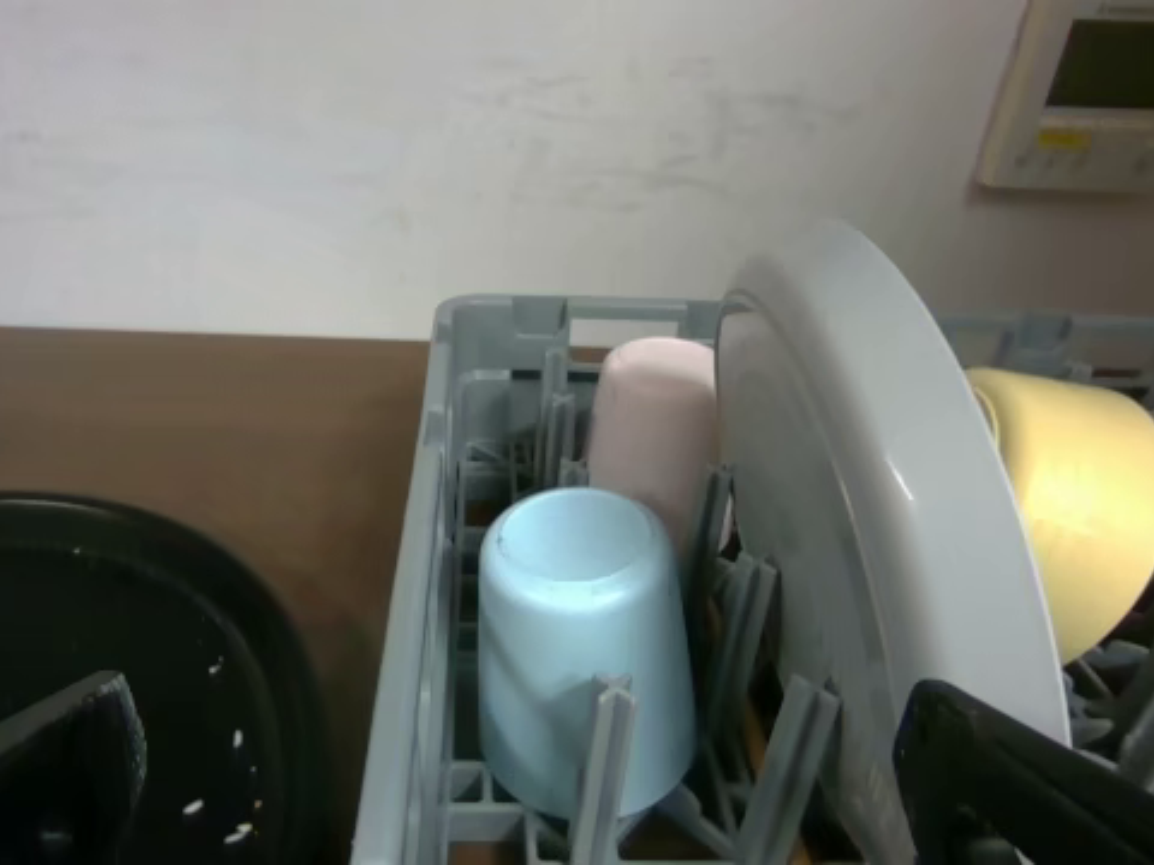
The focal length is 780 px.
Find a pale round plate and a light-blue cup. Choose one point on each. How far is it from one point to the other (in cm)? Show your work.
Pale round plate: pixel (876, 505), depth: about 14.3 cm
Light-blue cup: pixel (580, 621), depth: about 20.9 cm
Difference across the image: about 6.1 cm
Depth difference = 20.9 - 14.3 = 6.6 cm
Distance = sqrt(difference across the image^2 + depth difference^2) = sqrt(6.1^2 + 6.6^2) = 9.0 cm
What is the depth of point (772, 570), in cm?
23.1
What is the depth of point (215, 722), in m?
0.291
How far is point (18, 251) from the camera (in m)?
0.595
